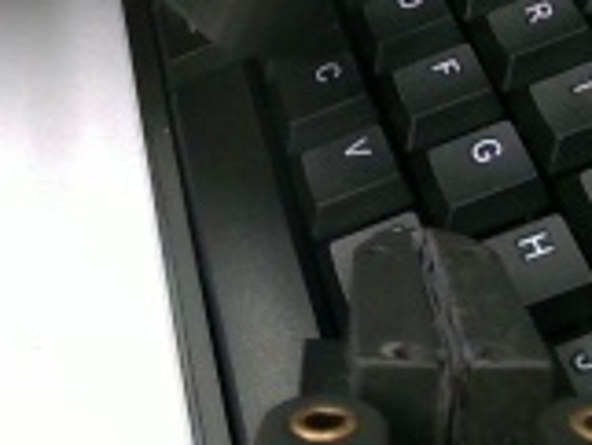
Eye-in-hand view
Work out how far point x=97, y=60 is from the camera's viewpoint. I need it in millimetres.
Its depth is about 191 mm.

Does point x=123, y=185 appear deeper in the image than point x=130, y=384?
yes

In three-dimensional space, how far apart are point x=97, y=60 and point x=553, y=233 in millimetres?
It's about 121 mm.

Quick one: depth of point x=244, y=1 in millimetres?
Close to 112 mm.

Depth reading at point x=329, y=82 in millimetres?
About 143 mm from the camera.

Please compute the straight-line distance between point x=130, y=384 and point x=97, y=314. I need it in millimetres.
Looks like 17 mm.

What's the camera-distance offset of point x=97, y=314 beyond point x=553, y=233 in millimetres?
Just about 39 mm.

